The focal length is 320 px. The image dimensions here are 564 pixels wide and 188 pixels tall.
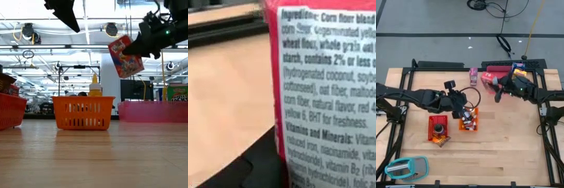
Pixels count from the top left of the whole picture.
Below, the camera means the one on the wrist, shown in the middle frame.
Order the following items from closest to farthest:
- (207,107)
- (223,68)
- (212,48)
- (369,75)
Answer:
(369,75), (207,107), (223,68), (212,48)

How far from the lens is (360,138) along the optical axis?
2.71 inches

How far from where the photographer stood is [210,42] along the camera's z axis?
64.2 centimetres

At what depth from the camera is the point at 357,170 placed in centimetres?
7.1

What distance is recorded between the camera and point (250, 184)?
0.063 m

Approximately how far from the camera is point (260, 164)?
0.071 m

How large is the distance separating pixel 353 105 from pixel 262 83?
0.460 meters

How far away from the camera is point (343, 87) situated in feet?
0.221

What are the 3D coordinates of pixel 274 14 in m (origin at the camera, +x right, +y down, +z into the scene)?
(-0.002, -0.018, 0.069)

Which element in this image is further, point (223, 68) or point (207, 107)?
point (223, 68)

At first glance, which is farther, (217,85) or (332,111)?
(217,85)

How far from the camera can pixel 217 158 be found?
394 millimetres

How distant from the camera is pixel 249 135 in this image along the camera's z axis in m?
0.425

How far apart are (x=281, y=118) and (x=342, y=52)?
0.86 inches

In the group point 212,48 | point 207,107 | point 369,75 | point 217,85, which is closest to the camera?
point 369,75

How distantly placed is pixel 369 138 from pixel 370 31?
2.3 centimetres

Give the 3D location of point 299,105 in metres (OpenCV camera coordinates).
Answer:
(0.004, 0.003, 0.072)

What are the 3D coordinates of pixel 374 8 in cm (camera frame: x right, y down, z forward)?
(1.9, -1.8, 6.3)

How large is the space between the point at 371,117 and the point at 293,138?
1.9cm

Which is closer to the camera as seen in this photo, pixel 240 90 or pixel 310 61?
pixel 310 61

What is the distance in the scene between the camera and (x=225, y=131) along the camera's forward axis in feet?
1.422
